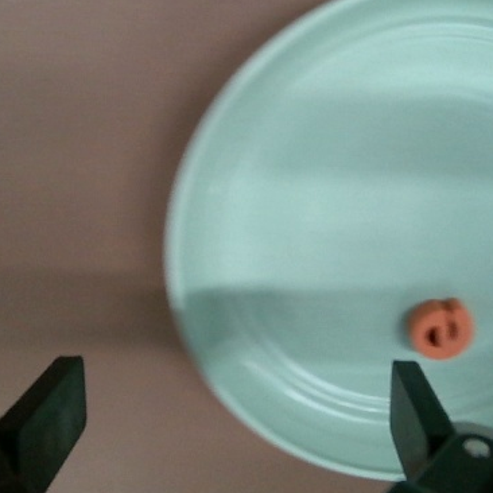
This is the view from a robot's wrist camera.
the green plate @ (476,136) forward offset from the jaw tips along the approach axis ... 4.0 cm
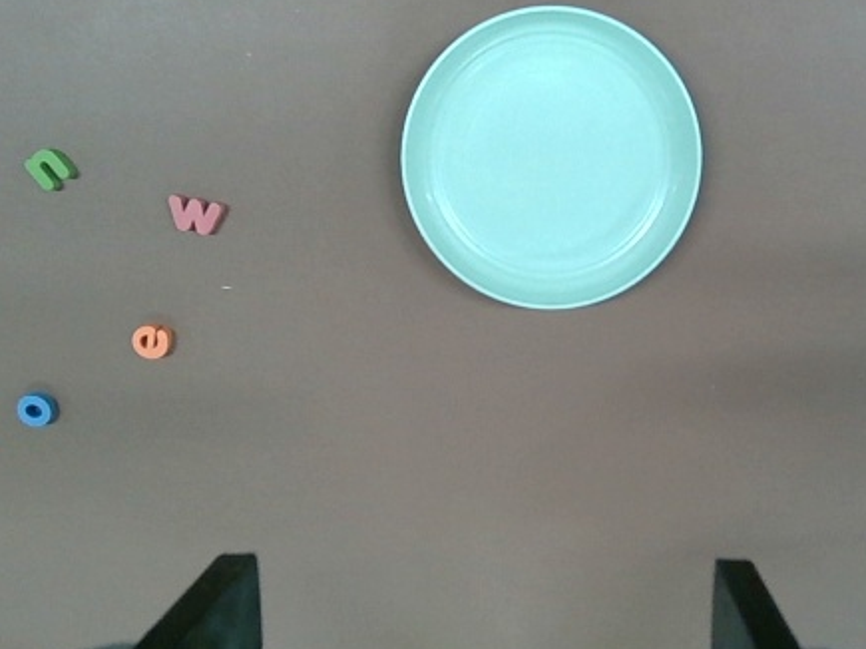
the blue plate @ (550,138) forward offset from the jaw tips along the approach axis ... 37.6 cm
